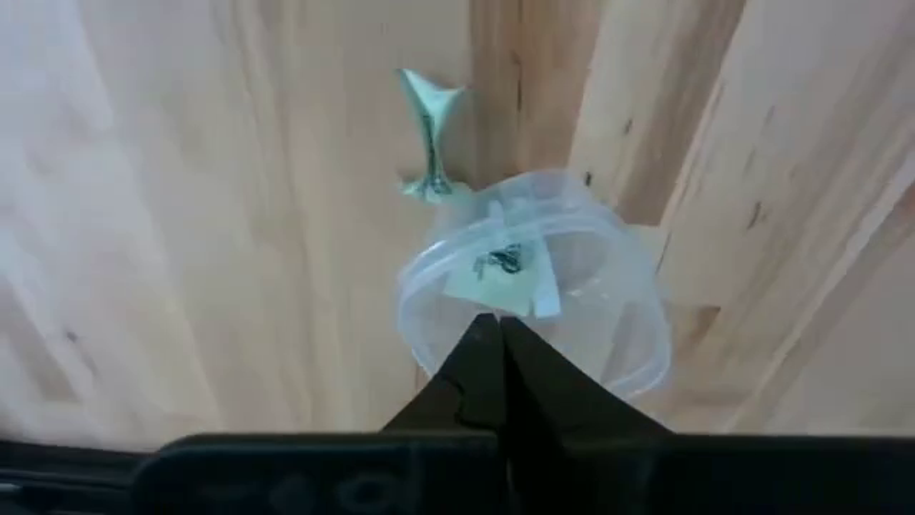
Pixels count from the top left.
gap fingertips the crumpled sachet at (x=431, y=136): 98 mm
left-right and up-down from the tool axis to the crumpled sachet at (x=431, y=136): 22 mm to the left; 40 mm up
